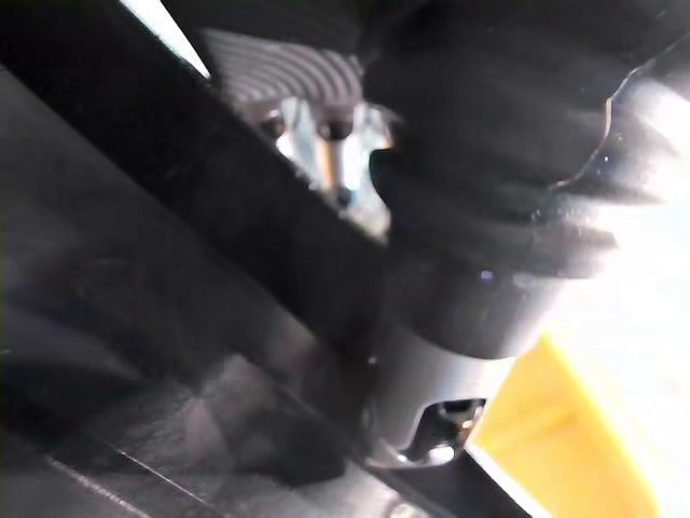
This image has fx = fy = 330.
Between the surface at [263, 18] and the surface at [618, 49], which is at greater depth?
surface at [263, 18]
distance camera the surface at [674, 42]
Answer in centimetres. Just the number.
4.3
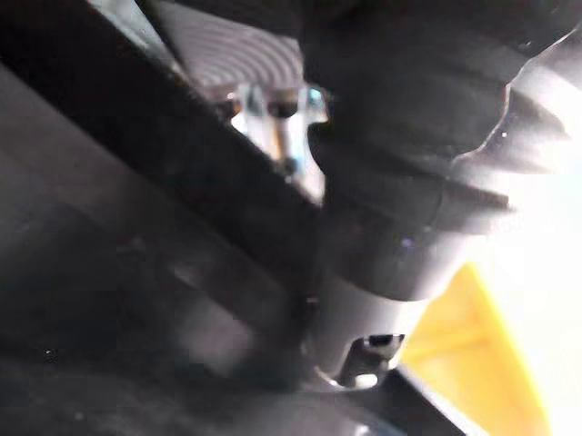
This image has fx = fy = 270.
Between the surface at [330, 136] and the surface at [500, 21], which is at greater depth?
surface at [330, 136]
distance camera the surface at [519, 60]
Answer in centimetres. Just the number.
4.5
